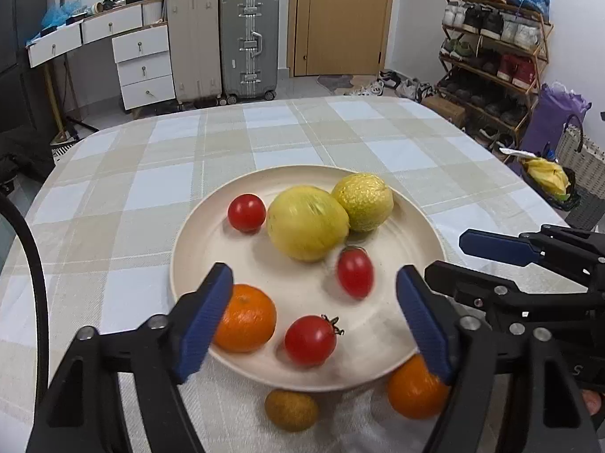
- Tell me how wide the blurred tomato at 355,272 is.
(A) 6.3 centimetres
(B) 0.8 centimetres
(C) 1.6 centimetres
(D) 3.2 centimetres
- D
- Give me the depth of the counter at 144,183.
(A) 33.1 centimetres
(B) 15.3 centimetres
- A
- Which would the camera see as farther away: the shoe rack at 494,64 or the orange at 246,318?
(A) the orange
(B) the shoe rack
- B
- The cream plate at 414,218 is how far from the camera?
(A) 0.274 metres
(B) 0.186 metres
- A
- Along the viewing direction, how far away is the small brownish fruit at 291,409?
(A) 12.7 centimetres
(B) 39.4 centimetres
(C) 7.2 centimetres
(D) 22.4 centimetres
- A
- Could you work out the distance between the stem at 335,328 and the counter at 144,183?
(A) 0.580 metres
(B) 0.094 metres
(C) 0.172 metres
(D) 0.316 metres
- D
